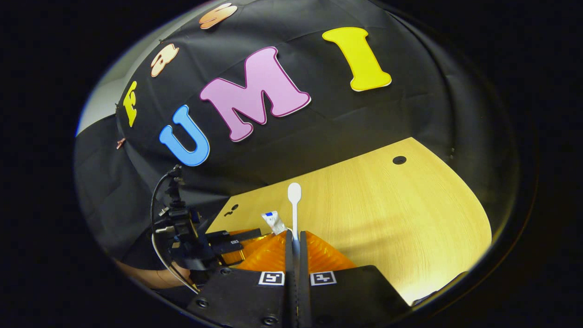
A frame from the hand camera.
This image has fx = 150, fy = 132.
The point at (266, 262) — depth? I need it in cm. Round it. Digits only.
8

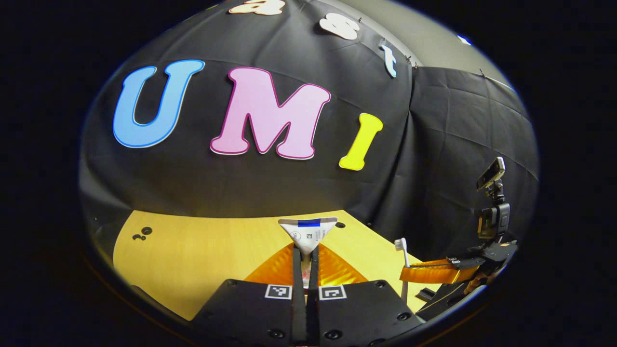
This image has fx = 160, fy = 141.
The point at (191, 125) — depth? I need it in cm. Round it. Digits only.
33

